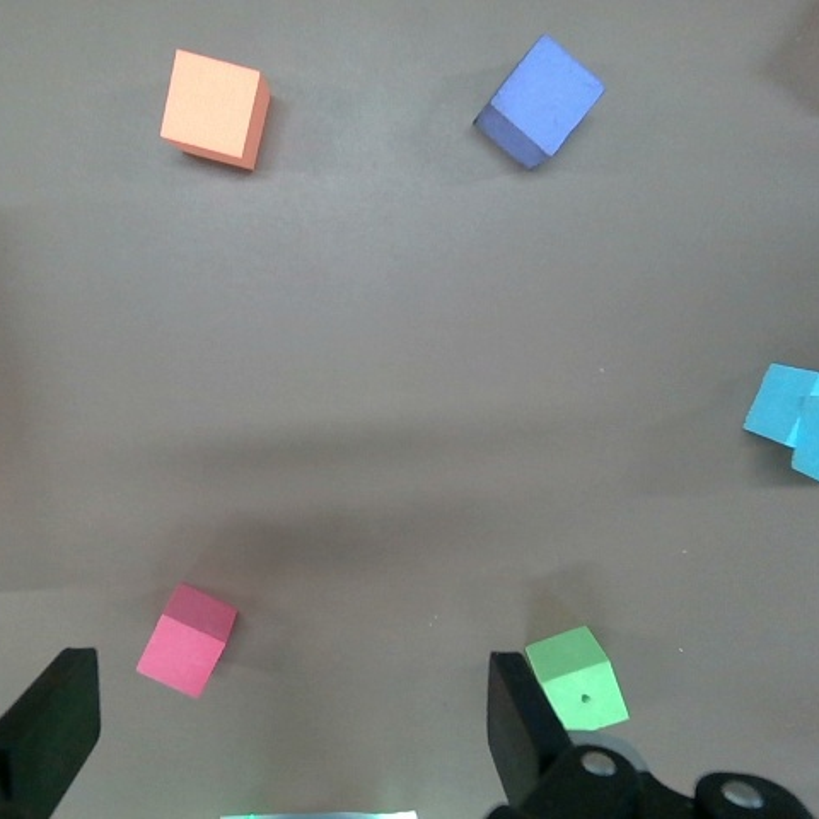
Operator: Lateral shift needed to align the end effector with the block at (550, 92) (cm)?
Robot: right: 15.8
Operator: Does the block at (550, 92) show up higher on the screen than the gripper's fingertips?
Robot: yes
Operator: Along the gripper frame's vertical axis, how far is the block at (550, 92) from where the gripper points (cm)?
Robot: up: 26.2
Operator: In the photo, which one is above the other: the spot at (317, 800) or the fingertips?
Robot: the fingertips
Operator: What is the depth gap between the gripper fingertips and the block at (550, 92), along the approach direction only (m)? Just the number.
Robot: 0.319
